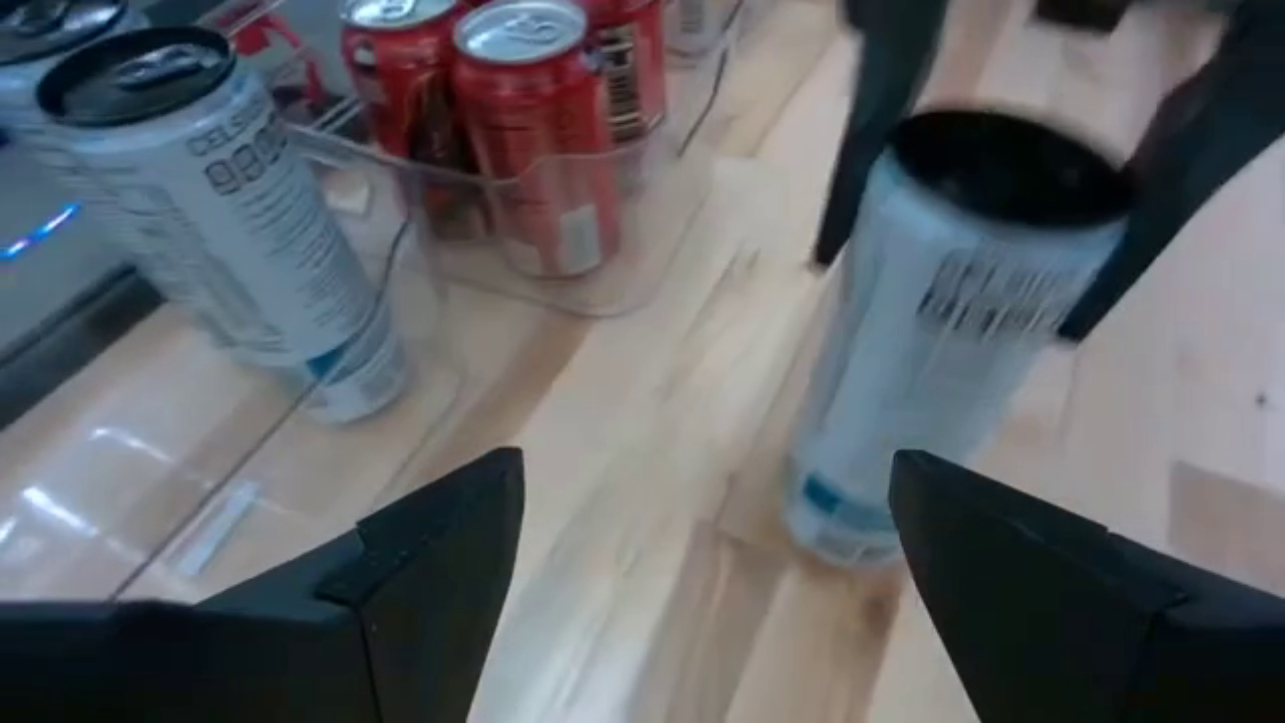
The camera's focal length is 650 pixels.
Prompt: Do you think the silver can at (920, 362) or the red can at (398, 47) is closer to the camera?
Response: silver can

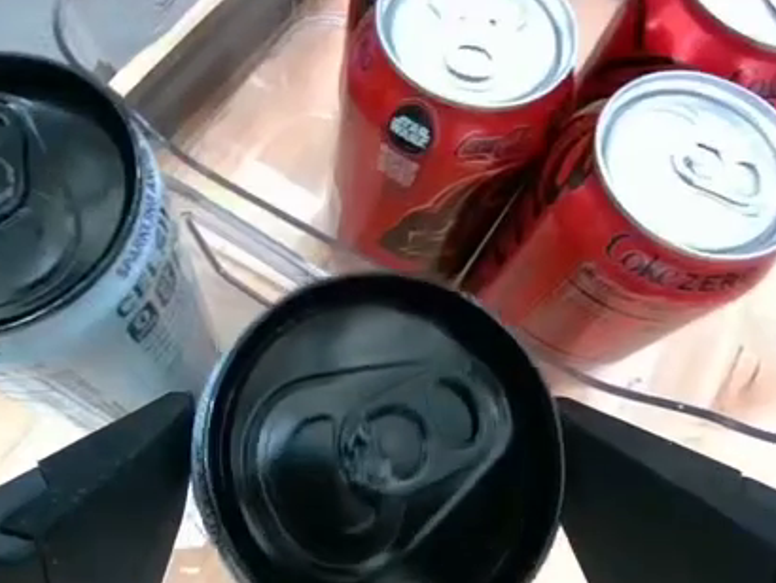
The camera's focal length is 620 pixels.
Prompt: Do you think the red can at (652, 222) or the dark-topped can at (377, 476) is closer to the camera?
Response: dark-topped can

